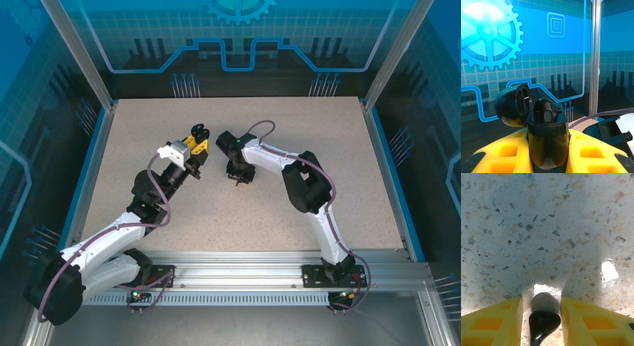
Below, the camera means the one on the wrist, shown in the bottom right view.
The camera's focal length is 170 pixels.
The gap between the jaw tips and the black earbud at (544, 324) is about 0.010 m.
